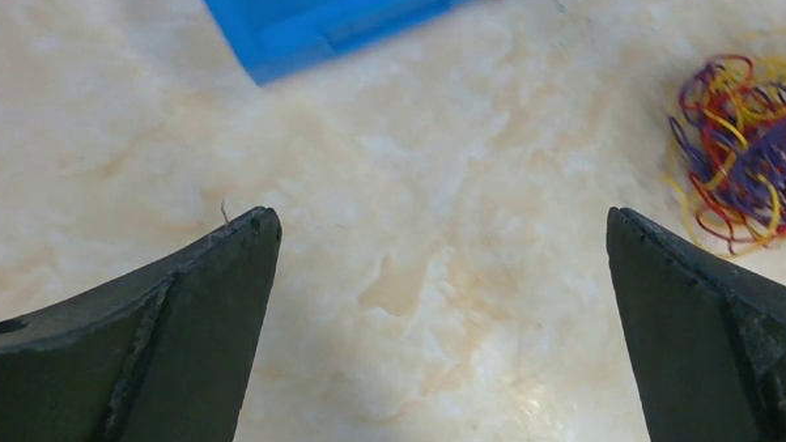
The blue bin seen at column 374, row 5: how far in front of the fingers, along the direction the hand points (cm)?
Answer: About 15.1 cm.
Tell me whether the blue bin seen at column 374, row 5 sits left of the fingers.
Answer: Yes
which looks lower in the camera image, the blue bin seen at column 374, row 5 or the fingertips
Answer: The fingertips.
